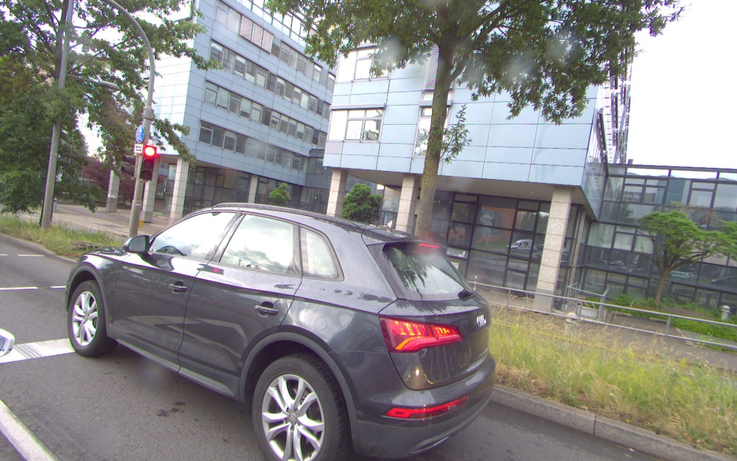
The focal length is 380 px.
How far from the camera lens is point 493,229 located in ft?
76.9

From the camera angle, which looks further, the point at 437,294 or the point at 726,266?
the point at 726,266

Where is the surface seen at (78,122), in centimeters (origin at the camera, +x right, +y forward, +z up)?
(-1139, 1482, 445)

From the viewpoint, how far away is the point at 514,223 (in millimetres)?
22739

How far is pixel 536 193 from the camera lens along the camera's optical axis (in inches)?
760

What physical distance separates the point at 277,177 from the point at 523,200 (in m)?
26.8

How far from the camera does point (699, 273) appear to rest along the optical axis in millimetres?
24783

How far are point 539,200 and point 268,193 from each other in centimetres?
2509

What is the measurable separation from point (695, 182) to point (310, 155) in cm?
3504

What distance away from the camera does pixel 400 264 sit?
8.49ft

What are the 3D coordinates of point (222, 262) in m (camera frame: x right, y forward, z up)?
(-1.17, 3.02, -0.17)

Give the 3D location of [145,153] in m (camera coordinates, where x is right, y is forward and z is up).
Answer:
(-5.39, 9.07, 2.02)

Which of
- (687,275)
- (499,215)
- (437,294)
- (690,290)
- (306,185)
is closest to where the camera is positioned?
(437,294)

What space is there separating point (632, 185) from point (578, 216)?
9.77 metres

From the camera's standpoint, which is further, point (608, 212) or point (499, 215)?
point (608, 212)

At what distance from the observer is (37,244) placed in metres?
10.7

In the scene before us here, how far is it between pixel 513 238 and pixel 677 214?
25.5 ft

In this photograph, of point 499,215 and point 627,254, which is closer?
point 499,215

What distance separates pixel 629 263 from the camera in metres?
27.0

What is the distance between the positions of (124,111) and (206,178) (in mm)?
24684

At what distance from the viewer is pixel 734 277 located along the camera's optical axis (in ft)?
78.4

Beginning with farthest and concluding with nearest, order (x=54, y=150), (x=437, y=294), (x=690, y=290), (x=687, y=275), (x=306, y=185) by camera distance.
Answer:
(x=306, y=185)
(x=690, y=290)
(x=687, y=275)
(x=54, y=150)
(x=437, y=294)

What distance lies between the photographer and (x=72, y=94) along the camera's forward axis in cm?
1148
